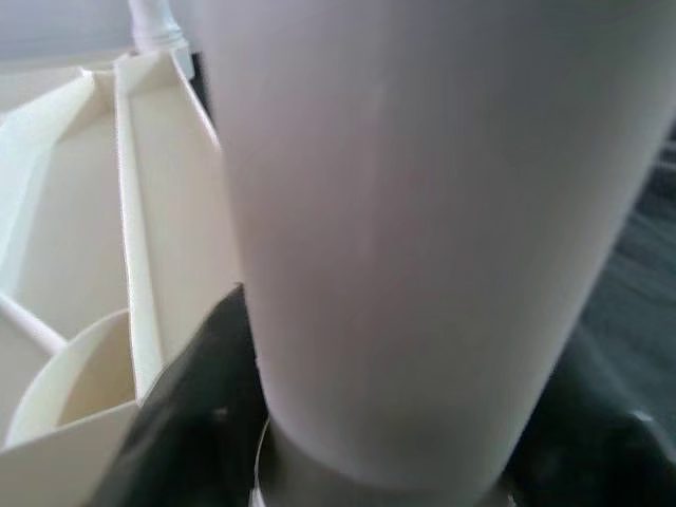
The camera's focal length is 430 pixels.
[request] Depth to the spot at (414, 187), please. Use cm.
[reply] approx. 4.7 centimeters
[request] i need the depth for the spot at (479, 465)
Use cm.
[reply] approx. 5.7 centimeters
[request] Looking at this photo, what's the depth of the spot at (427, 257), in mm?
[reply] approx. 51 millimeters
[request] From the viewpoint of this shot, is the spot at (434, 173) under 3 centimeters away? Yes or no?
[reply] no
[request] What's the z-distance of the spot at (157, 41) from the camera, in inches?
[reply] approx. 15.8 inches
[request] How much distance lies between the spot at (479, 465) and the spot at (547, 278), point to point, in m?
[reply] approx. 0.026 meters
